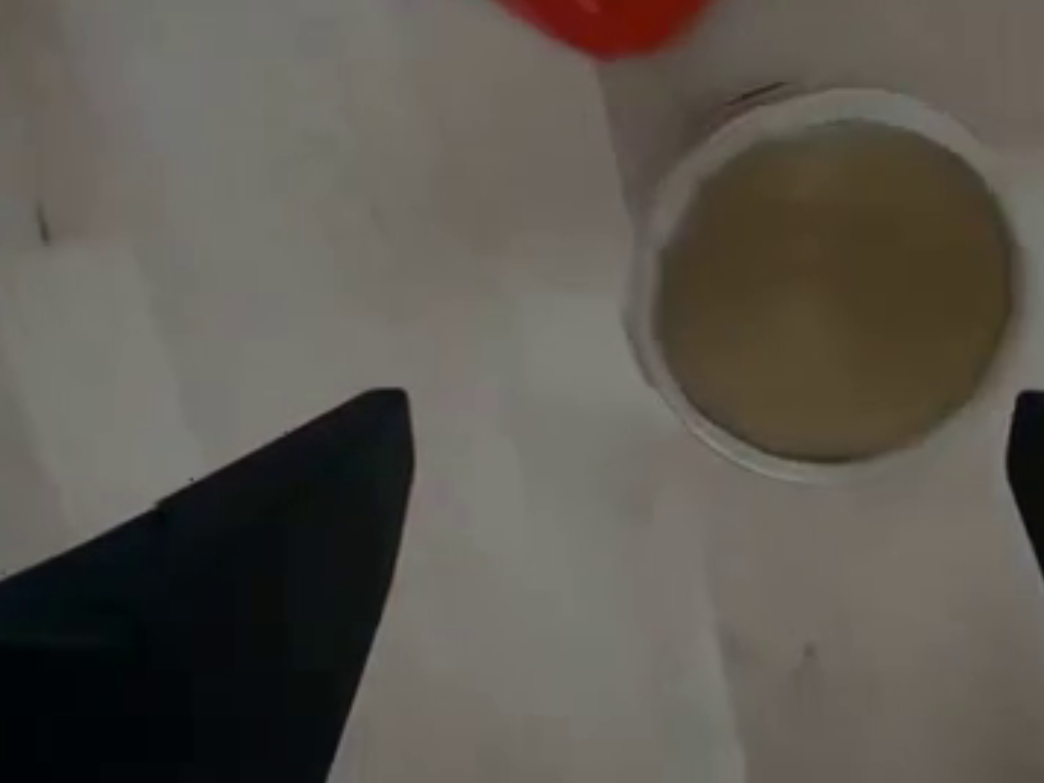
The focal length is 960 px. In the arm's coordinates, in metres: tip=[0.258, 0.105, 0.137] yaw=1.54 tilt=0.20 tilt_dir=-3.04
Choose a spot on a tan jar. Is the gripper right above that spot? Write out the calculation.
Tan jar: at (828, 288)
Spot straight below the gripper: (701, 346)
Gap right in the image ≈ 0.019 m
Gap up in the image ≈ 0.009 m
Image right, in the arm's axes = (cos(yaw), sin(yaw)) = (cos(1.54), sin(1.54)) = (0.031, 1.000)
Image up, in the arm's axes = (-sin(yaw), cos(yaw)) = (-1.000, 0.031)
Move = gap right · image right + gap up · image up = 0.019 · (0.031, 1.000) + 0.009 · (-1.000, 0.031) = (-0.008, 0.019) m
Target = tip + move = (0.258, 0.105) + (-0.008, 0.019) = (0.250, 0.124) m
Distance to move = √((-0.008)² + 0.019²) = 0.021 m
Lined up (within 0.02 m)? 0.021 ≥ 0.02, so no
